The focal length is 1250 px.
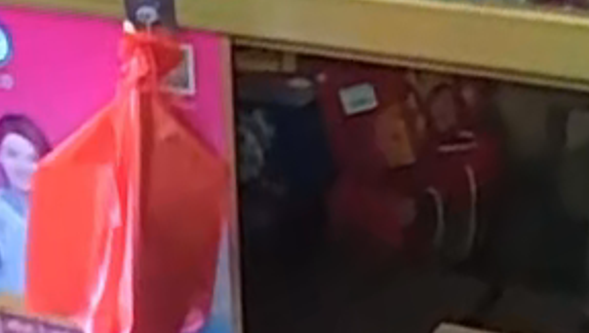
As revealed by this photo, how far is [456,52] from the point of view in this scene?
1.366 m

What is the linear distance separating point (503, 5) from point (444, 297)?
96.0 centimetres

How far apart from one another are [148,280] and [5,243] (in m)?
0.329

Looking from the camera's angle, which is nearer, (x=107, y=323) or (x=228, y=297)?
(x=107, y=323)

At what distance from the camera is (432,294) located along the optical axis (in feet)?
7.099

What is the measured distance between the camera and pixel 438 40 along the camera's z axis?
135.3cm

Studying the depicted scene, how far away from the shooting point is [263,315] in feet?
6.727

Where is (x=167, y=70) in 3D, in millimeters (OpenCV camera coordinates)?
(-148, -111, 1461)

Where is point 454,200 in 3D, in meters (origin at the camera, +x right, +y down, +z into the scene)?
(0.291, 0.062, 2.265)

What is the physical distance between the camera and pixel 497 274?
7.400 feet

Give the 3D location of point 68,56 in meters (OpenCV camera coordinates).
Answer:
(-0.275, -0.133, 1.526)

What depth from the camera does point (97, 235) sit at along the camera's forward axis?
1531mm

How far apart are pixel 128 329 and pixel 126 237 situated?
11.0 centimetres

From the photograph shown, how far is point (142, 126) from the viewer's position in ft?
4.660

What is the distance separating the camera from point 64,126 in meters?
1.602

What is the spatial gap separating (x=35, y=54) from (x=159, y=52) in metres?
0.186

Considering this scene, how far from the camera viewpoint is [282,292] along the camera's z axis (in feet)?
6.863

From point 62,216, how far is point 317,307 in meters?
0.695

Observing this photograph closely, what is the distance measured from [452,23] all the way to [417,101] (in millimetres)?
931
